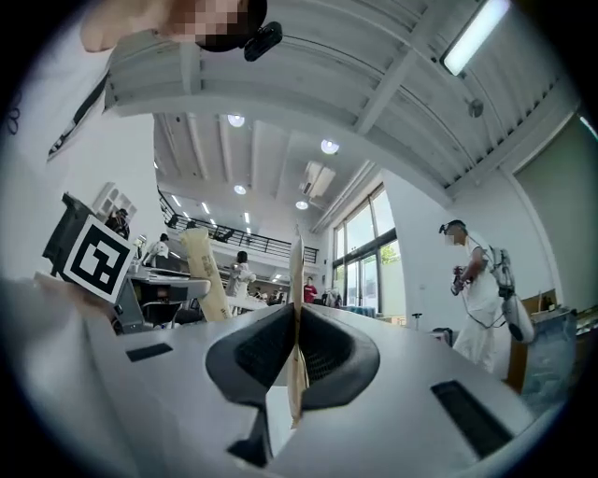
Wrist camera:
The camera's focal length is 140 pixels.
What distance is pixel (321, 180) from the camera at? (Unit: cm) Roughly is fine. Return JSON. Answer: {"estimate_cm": 507}
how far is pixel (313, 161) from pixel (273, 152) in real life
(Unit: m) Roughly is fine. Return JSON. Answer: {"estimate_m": 1.86}
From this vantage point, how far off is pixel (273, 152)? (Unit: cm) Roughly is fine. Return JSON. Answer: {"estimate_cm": 518}
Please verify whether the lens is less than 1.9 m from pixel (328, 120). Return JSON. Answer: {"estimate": true}
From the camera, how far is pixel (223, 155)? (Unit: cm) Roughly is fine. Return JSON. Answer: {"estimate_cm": 532}
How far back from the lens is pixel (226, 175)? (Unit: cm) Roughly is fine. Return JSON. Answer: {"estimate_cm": 640}
